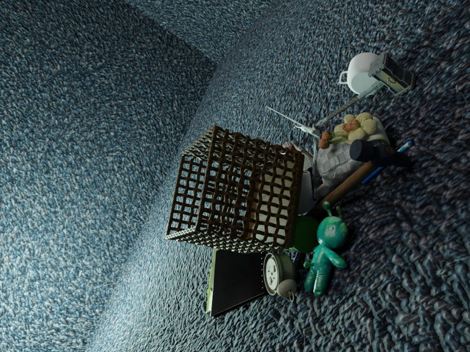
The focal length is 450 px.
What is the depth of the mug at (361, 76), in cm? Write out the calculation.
Endpoints: (359, 53), (358, 94)
Actual size ~ 10.4 cm
Size in the image = sqrt((359 - 358)**2 + (94 - 53)**2) = 41 px
Distance from the camera = focal length * actual size / size in the image = 450 * 10.4 / 41 = 114.1 cm
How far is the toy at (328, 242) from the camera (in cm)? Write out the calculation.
Endpoints: (340, 209), (314, 294)
Actual size ~ 18.3 cm
Size in the image = sqrt((340 - 314)**2 + (294 - 209)**2) = 89 px
Distance from the camera = focal length * actual size / size in the image = 450 * 18.3 / 89 = 92.5 cm
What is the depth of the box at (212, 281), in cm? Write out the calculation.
Endpoints: (215, 248), (207, 314)
Actual size ~ 20.2 cm
Size in the image = sqrt((215 - 207)**2 + (314 - 248)**2) = 66 px
Distance from the camera = focal length * actual size / size in the image = 450 * 20.2 / 66 = 137.7 cm
